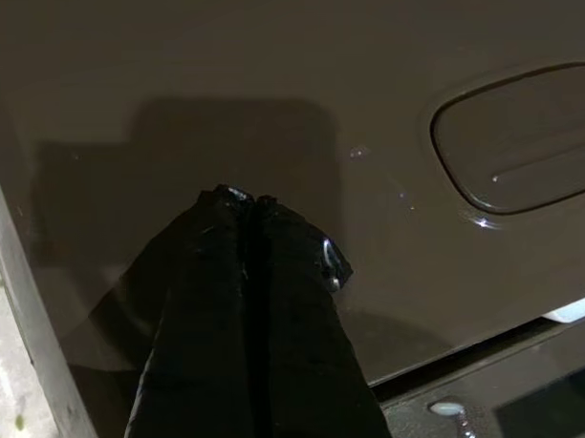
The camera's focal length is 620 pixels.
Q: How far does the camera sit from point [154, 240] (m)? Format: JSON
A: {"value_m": 0.149}
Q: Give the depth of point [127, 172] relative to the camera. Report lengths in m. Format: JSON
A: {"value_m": 0.153}
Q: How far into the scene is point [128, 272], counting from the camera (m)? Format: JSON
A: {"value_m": 0.146}
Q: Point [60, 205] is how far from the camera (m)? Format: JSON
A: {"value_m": 0.146}
